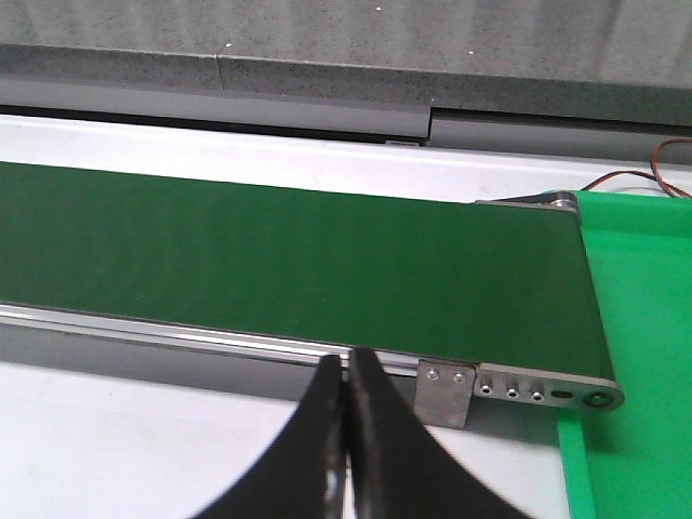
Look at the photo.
more distant: the point at (276, 334) or the point at (14, 21): point at (14, 21)
depth reading for the point at (218, 119) (centimetres): 57.4
the point at (348, 427) compared to the point at (171, 451), nearer: point at (348, 427)
viewer distance to the point at (537, 104) (centimetres): 48.1
the point at (574, 87) distance to camera (centimetres): 46.5
the point at (537, 104) ↔ the point at (171, 451) distance (centimetres): 40.8
